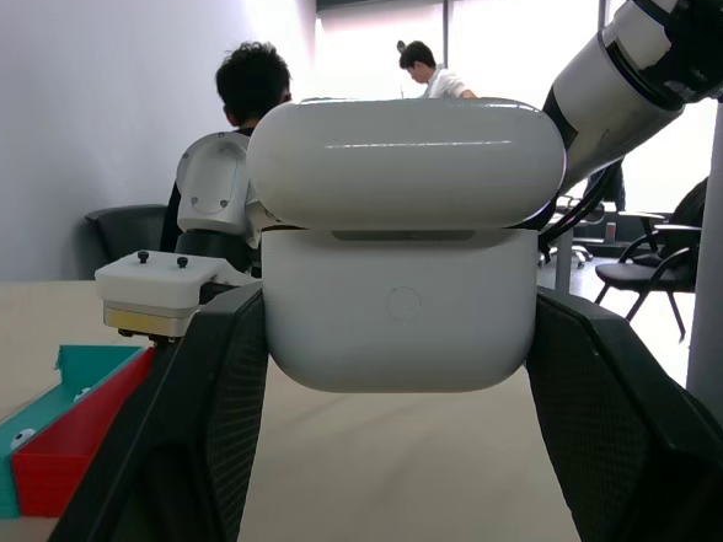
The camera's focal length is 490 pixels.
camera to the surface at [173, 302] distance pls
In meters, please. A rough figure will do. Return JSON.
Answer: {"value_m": 0.24}
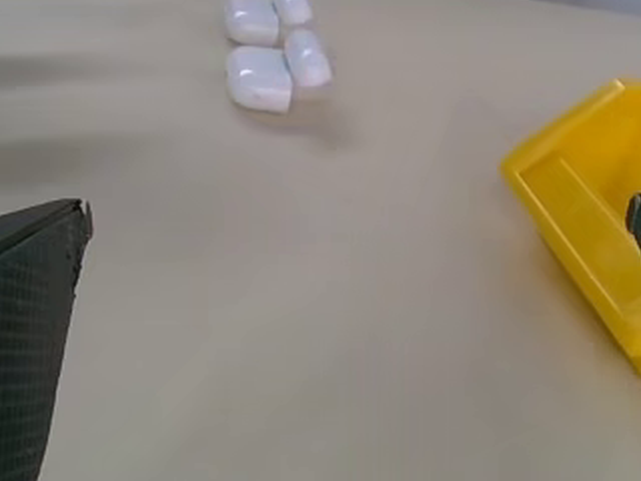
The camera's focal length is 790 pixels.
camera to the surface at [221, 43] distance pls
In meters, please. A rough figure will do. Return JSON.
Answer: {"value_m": 0.49}
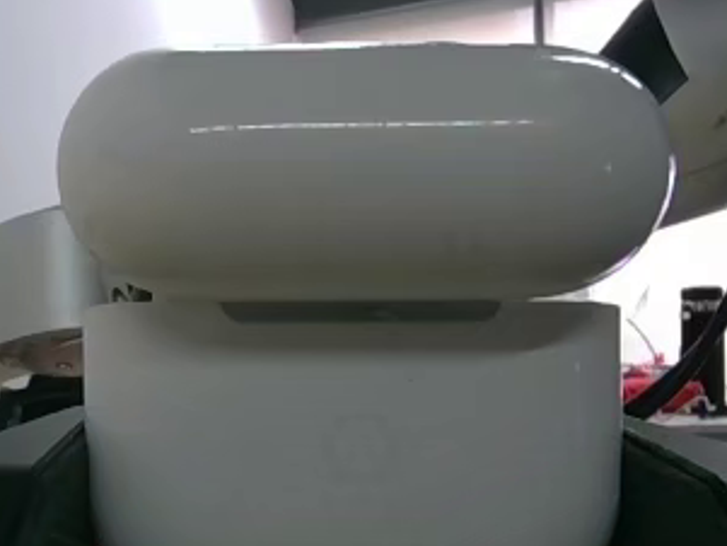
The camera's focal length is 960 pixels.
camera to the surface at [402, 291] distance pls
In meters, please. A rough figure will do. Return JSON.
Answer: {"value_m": 0.08}
